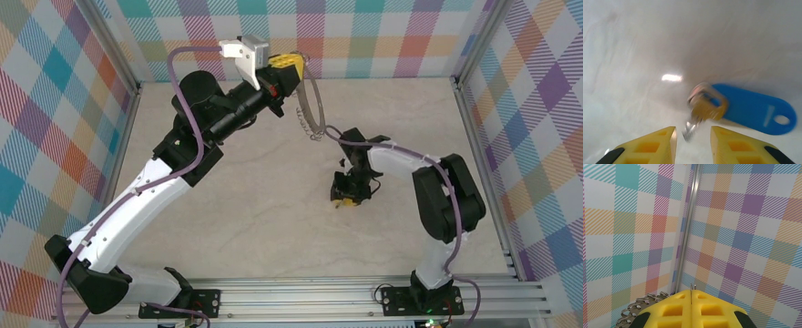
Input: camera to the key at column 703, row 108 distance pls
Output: around 8.8 centimetres
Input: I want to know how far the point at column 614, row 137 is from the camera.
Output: around 16.7 centimetres
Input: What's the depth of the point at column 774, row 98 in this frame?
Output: around 7.3 centimetres
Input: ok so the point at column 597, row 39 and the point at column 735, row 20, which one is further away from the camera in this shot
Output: the point at column 597, row 39
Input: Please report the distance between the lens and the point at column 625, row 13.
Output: around 7.4 centimetres
